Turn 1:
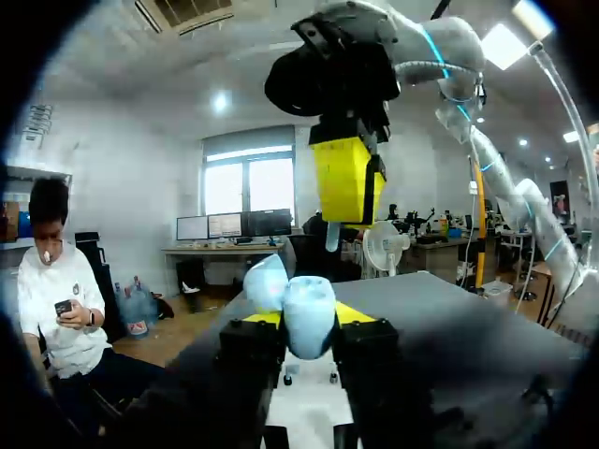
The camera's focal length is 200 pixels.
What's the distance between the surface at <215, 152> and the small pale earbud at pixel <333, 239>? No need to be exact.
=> Roughly 3.4m.
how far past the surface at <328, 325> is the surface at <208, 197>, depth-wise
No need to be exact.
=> Just about 2.9m.
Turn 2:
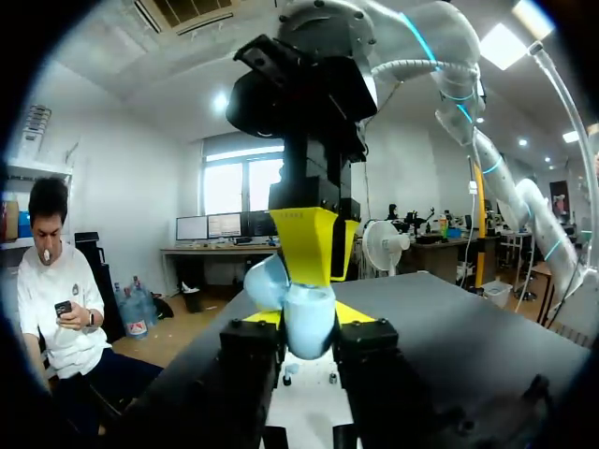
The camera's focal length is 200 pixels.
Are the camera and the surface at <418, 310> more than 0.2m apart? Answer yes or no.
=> yes
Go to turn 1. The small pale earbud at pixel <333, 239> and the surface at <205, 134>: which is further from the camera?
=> I'd go with the surface at <205, 134>.
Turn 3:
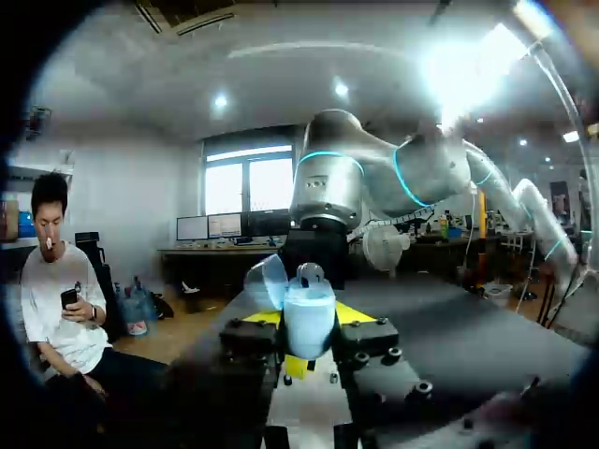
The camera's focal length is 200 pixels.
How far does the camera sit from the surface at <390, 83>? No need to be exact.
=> Looks like 1.8m.
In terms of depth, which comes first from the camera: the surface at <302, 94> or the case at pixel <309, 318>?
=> The case at pixel <309, 318> is closer.
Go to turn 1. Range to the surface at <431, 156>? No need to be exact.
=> That's 2.6m.
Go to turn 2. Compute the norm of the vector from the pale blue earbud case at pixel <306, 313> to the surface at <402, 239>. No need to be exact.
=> Somewhere around 1.1m.
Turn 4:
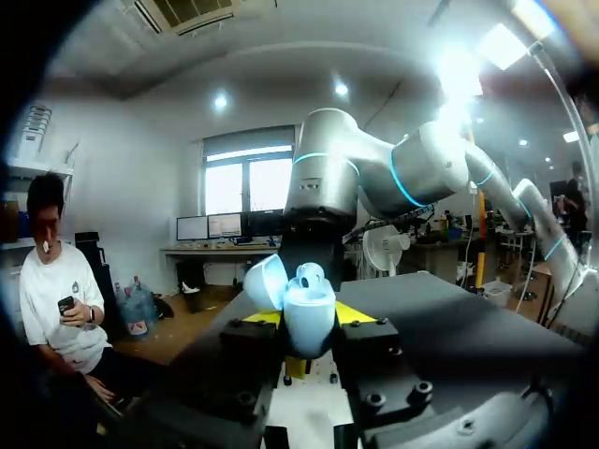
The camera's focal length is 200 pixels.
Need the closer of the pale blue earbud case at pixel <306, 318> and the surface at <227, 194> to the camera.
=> The pale blue earbud case at pixel <306, 318> is closer.
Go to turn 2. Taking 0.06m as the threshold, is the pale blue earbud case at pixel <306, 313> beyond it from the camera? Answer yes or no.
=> yes
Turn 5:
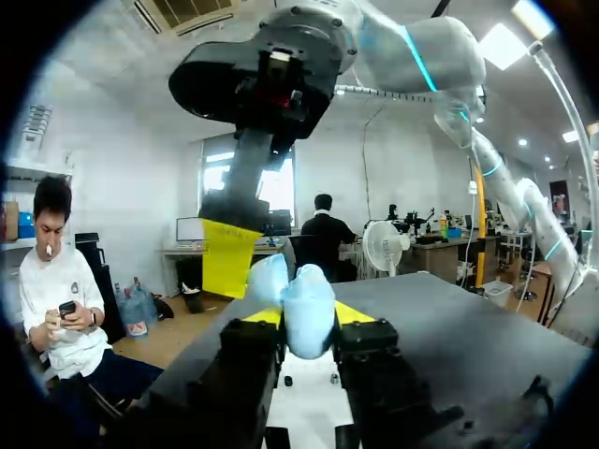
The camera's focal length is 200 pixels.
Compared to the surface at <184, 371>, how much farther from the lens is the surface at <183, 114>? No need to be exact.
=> Approximately 1.8m.
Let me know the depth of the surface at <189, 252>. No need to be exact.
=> That's 2.1m.
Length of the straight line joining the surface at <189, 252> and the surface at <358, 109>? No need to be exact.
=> Estimated: 3.1m.
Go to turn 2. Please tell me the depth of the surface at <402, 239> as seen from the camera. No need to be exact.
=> Depth: 1.1m.
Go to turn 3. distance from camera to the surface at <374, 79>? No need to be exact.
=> Its depth is about 1.8m.
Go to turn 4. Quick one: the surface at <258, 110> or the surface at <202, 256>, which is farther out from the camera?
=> The farther one is the surface at <202, 256>.
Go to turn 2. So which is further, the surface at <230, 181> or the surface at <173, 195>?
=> My answer is the surface at <230, 181>.
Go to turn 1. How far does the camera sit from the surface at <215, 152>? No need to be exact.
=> Roughly 2.9m from the viewpoint.
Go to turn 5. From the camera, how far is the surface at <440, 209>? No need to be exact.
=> Looks like 2.6m.
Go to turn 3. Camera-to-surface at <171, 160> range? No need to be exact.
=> The depth is 2.4m.
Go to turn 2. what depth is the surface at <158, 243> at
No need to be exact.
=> It's about 2.1m away.
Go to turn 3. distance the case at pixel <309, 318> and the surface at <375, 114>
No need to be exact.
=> Straight line: 3.2m.
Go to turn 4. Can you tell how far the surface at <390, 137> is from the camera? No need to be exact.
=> That's 2.6m.
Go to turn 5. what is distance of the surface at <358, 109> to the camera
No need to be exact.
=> Somewhere near 2.6m.
